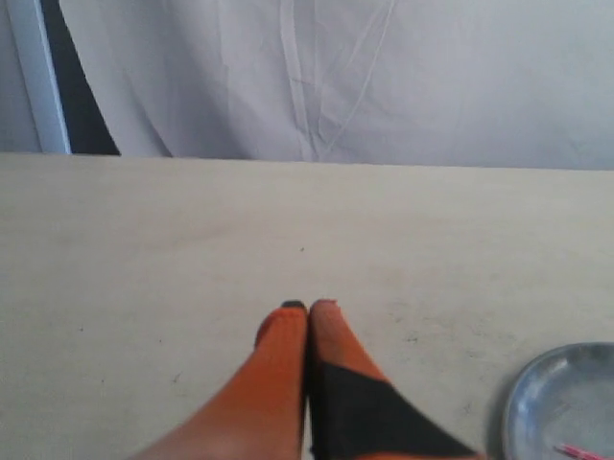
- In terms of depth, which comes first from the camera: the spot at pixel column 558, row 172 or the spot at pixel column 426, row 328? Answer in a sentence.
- That would be the spot at pixel column 426, row 328.
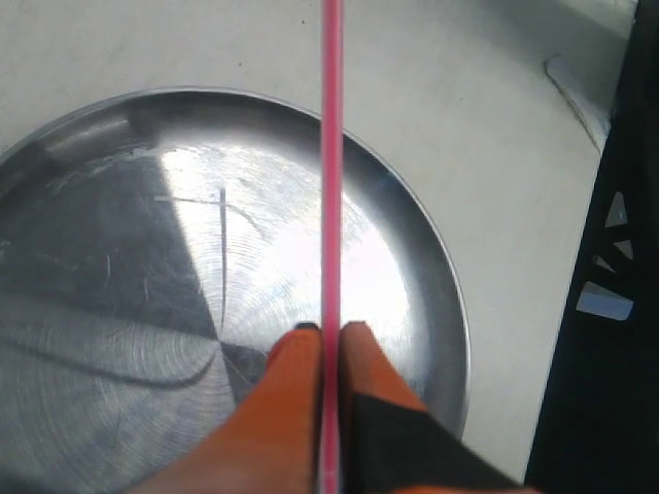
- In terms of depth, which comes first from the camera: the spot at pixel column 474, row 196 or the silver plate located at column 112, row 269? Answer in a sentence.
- That would be the silver plate located at column 112, row 269.
